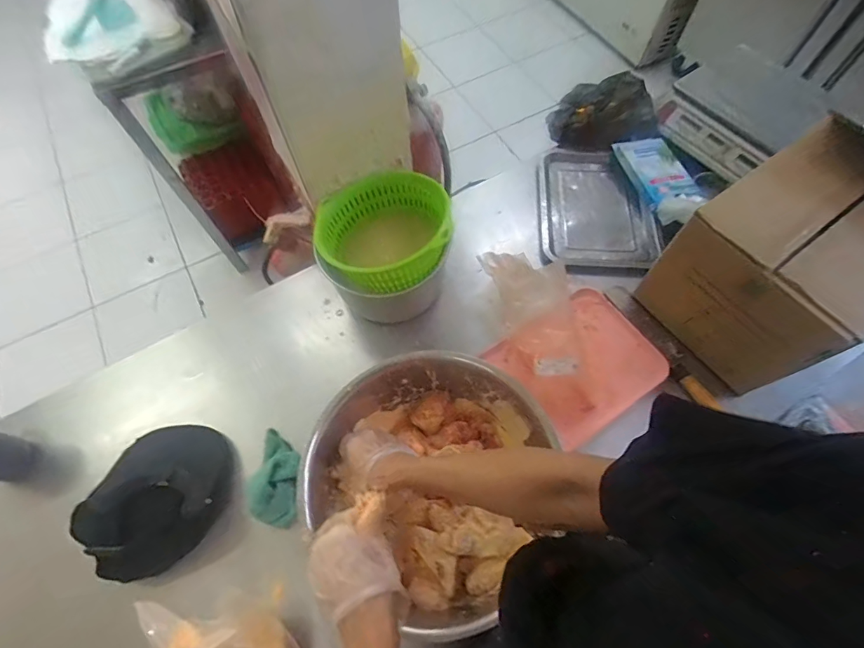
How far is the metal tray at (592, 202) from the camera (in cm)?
90.5
